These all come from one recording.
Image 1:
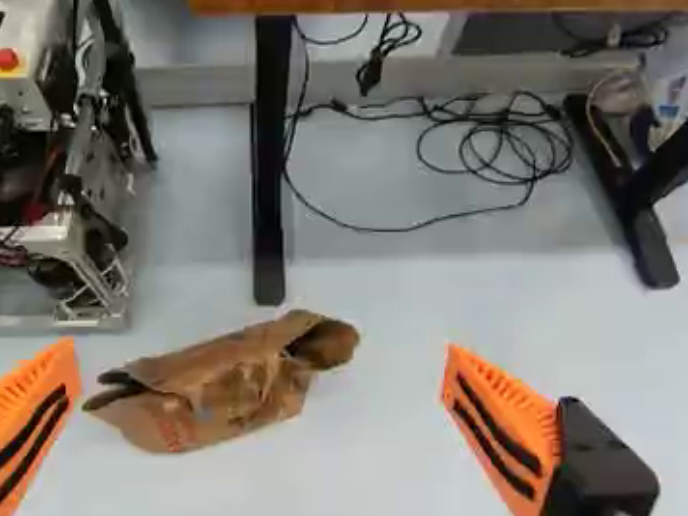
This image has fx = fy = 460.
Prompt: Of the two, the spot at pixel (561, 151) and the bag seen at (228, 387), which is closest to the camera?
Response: That's the bag seen at (228, 387).

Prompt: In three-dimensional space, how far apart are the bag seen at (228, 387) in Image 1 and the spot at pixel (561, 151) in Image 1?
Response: That's roughly 110.4 centimetres.

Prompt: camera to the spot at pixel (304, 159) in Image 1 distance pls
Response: I'd estimate 120.5 centimetres.

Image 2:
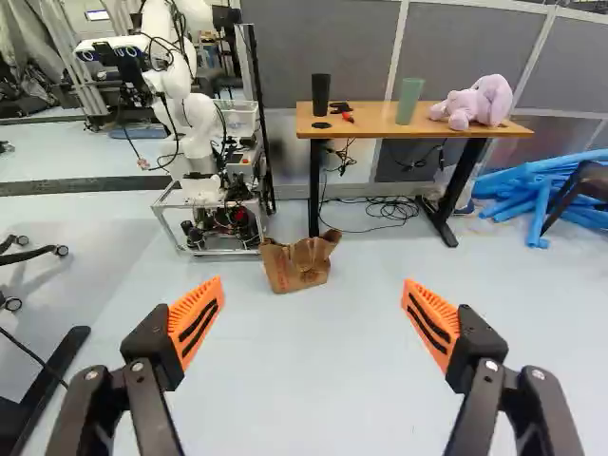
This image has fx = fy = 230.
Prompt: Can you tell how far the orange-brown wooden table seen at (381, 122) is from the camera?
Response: Around 107.0 centimetres.

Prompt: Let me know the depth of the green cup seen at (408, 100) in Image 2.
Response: It's roughly 98.0 centimetres from the lens.

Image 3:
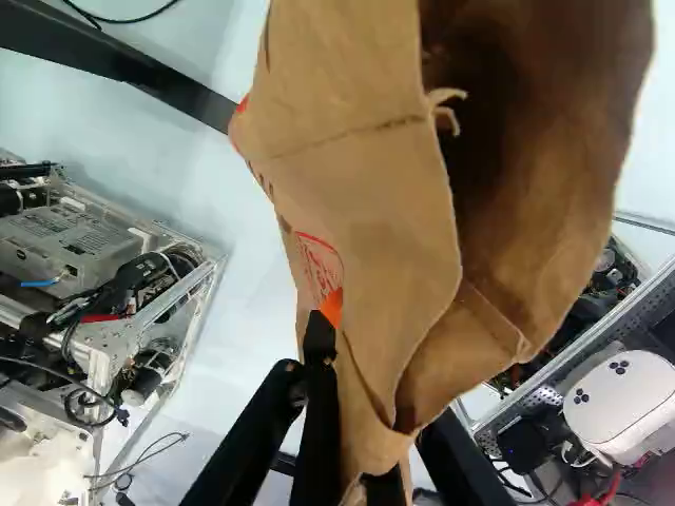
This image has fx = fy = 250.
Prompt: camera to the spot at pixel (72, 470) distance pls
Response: Roughly 33.5 centimetres from the viewpoint.

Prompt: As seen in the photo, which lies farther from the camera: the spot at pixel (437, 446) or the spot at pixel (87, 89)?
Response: Farther: the spot at pixel (87, 89)

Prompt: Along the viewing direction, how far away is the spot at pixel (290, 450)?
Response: Its depth is about 102.5 centimetres.

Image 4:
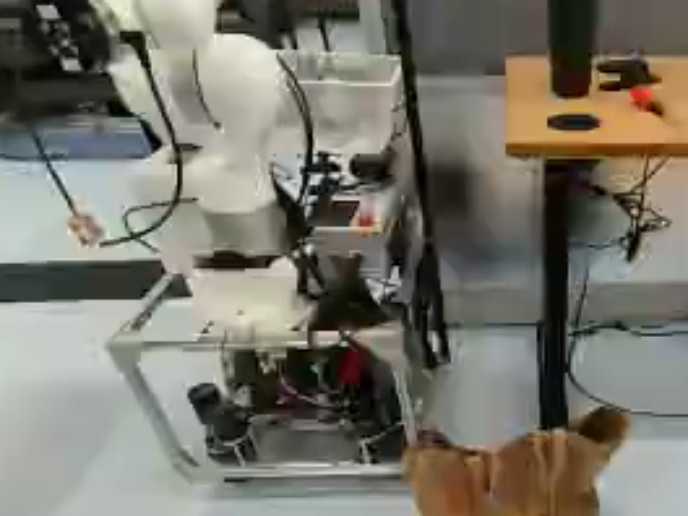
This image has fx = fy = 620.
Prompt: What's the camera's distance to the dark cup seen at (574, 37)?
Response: Depth: 111.4 centimetres.

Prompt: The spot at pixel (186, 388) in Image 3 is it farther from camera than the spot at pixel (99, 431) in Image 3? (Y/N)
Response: Y

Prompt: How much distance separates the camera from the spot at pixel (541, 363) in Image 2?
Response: Around 92.5 centimetres.

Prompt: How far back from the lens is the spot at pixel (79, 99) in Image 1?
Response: Depth: 64.4 centimetres.

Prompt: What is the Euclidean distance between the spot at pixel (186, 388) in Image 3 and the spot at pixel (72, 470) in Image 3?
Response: Around 60.4 centimetres, point to point.

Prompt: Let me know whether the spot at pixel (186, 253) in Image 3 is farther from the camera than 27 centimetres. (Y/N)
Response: Y

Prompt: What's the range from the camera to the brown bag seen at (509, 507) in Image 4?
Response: Looks like 99.3 centimetres.

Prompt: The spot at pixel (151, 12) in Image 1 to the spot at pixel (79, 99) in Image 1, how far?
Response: Approximately 47.3 centimetres.

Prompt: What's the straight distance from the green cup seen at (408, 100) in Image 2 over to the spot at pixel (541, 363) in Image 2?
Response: Close to 125.3 centimetres.

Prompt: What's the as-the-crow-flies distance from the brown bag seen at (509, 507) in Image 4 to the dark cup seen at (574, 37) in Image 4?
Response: Roughly 80.6 centimetres in a straight line.

